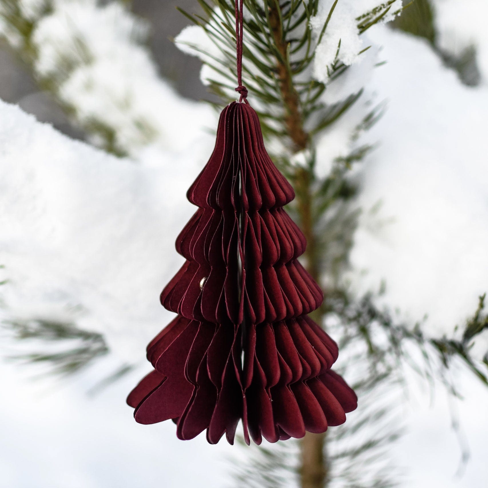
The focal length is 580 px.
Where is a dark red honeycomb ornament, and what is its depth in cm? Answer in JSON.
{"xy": [242, 309], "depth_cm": 17.2}
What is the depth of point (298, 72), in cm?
20.2
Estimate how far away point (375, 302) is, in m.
0.239
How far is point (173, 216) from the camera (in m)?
0.229
